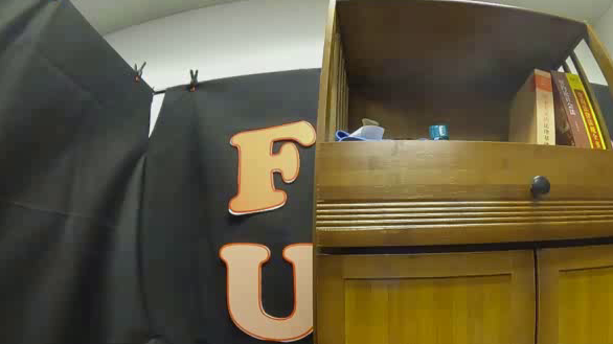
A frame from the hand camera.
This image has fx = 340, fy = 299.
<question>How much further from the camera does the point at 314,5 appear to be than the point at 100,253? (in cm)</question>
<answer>About 126.5 centimeters further away.</answer>
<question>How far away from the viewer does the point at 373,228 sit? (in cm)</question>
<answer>37.8 centimeters from the camera.</answer>
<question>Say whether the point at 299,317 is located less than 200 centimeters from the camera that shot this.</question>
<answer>yes</answer>
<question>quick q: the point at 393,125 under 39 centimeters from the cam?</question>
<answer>no</answer>
